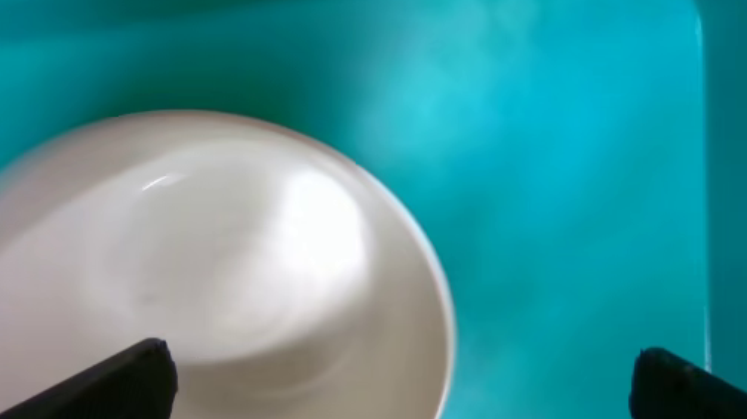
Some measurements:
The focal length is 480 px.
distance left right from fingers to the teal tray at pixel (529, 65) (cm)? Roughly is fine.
For the teal tray at pixel (529, 65): 4 centimeters right.
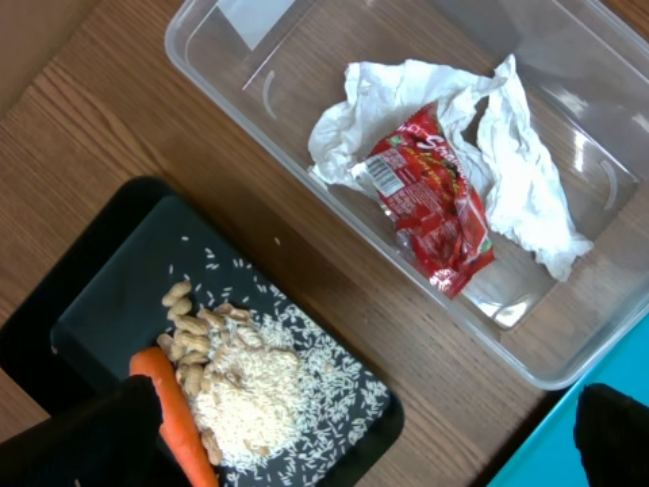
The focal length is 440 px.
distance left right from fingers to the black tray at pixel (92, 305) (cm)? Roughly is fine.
For the black tray at pixel (92, 305): 23 centimeters left.
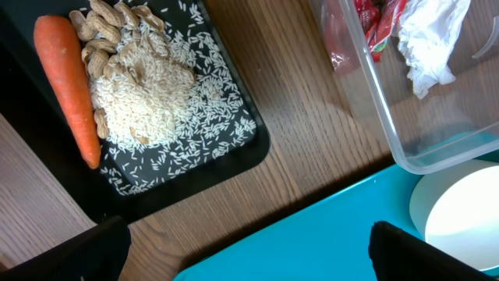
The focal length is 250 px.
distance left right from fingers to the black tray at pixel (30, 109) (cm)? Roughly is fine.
For the black tray at pixel (30, 109): 20 centimeters left.
